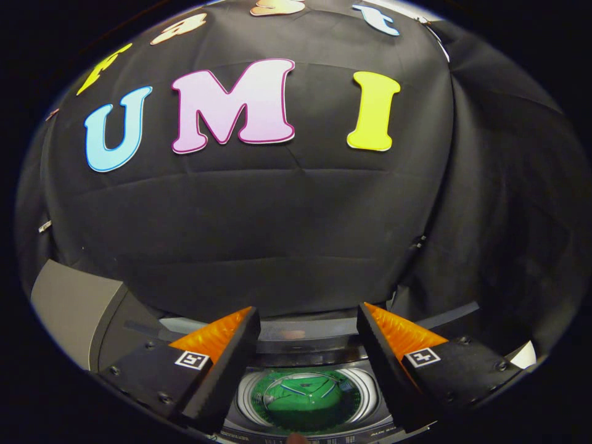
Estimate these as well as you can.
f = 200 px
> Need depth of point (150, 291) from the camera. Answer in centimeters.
73.2 centimeters.
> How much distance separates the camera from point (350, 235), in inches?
27.5 inches.
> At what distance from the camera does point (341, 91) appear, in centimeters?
45.7 centimeters.
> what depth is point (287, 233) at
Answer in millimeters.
668 millimeters.
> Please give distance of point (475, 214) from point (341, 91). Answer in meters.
0.637 meters.
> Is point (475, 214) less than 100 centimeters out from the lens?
Yes.
